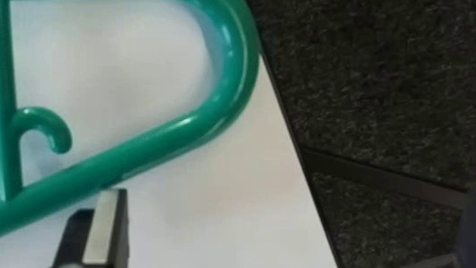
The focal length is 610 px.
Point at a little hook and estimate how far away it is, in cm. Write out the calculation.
Position in the image: (40, 118)
Edges: (13, 116), (72, 139)
Span in pixels = √((72 - 13)² + (139 - 116)²) = 63 px
Real span ≈ 1.6 cm
Depth = focal length · real span / span in pixels = 610 · 1.6 / 63 = 15.5 cm
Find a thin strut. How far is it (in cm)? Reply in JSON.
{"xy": [1, 74], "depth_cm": 14.6}
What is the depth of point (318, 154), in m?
0.911
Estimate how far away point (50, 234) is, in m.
0.163
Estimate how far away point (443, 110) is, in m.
0.907
